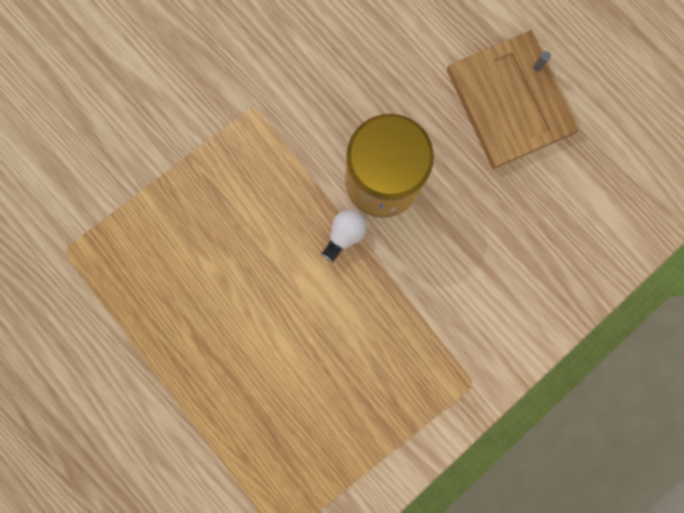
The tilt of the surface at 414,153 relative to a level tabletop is 0°.
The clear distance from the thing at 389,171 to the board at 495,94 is 6.7cm.
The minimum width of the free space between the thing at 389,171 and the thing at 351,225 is 0.5cm.
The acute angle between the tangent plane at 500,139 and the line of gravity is 90°.
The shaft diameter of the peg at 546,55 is 0.9cm.
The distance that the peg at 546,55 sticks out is 3.0cm.
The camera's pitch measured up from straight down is 6°.
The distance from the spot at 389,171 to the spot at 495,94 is 17.5cm.
